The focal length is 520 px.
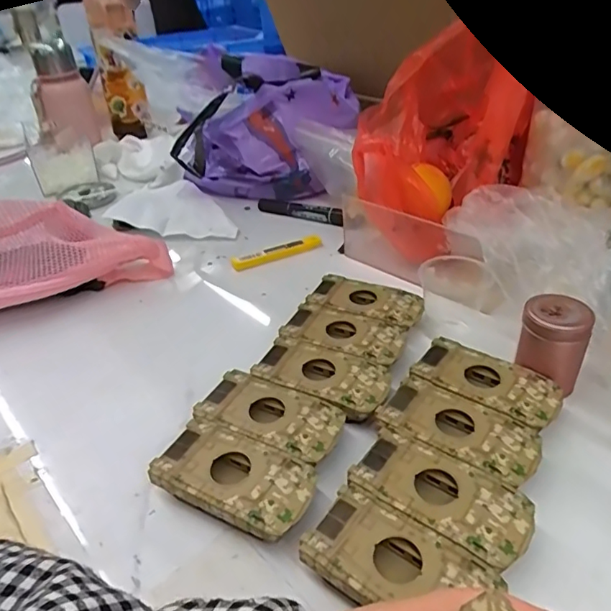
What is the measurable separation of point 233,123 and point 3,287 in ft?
1.019

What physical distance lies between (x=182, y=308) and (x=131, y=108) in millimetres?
528

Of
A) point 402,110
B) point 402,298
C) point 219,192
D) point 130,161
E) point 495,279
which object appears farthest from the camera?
point 130,161

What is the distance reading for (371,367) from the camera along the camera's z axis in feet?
1.269

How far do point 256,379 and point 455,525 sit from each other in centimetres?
16.5

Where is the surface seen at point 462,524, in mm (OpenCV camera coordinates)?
(83, 116, 278)

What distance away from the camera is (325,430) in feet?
1.118

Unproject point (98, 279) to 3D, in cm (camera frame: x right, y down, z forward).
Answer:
(-20.6, -2.5, 52.1)

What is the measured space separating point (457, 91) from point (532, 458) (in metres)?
0.383

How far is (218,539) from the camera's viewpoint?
305 millimetres

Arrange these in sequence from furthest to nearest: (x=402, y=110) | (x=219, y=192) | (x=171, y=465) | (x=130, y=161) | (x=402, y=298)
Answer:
(x=130, y=161) → (x=219, y=192) → (x=402, y=110) → (x=402, y=298) → (x=171, y=465)

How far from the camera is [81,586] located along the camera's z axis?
0.209 m

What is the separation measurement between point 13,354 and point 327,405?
32.1cm

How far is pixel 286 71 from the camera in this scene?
809 millimetres

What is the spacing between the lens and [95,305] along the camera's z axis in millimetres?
523

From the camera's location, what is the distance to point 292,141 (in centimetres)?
65.7

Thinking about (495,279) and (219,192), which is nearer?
(495,279)

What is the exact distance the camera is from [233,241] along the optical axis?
609mm

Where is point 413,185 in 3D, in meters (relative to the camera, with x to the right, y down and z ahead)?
(0.095, -0.106, 0.461)

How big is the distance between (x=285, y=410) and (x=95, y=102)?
80.6 cm

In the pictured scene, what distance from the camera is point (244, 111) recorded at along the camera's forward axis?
615mm
